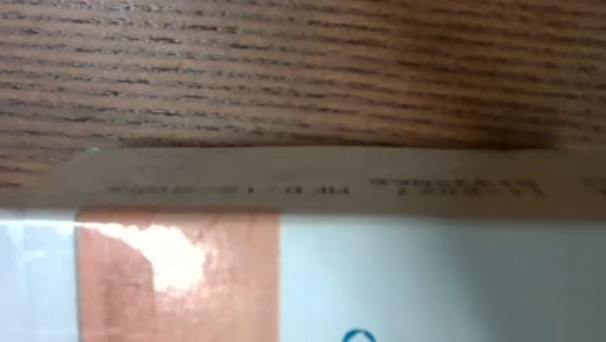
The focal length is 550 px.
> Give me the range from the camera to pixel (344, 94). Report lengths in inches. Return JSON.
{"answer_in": 3.5}
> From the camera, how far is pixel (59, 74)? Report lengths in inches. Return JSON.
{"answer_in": 3.6}
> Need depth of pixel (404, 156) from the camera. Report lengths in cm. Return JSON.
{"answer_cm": 7.8}
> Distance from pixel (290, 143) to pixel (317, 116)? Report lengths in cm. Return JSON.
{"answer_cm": 0.6}
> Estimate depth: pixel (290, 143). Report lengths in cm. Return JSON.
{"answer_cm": 9.0}
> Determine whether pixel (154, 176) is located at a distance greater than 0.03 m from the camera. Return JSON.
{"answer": true}
